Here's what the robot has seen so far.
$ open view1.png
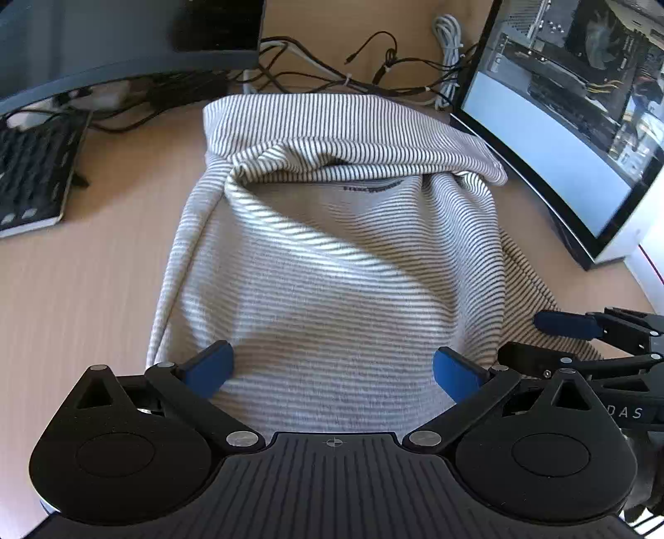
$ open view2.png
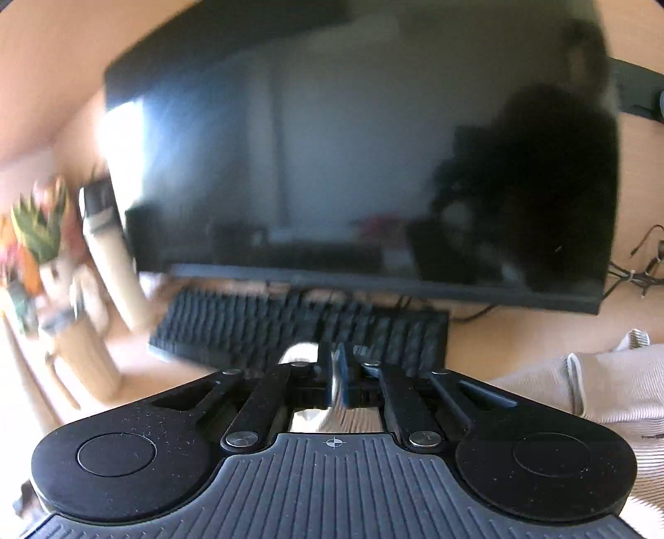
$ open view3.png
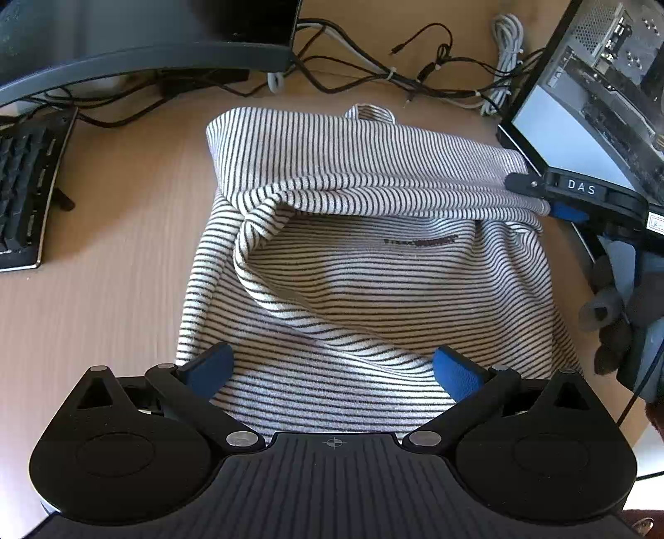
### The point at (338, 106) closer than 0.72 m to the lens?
yes

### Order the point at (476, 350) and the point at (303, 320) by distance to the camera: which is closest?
the point at (303, 320)

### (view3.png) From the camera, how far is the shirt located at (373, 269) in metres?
0.191 m

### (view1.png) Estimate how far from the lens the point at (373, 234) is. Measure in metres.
0.220 m

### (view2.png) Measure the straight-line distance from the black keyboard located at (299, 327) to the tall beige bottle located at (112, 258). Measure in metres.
0.357 m

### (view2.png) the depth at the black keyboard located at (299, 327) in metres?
0.403 m

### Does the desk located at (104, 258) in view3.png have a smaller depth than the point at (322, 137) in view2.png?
yes

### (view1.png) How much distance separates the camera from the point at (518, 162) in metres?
0.371 m

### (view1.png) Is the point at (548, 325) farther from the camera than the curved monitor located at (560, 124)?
no

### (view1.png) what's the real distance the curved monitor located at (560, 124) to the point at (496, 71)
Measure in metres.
0.157 m

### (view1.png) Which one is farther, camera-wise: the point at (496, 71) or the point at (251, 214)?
the point at (496, 71)

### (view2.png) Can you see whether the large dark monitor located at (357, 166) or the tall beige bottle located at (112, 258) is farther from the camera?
the tall beige bottle

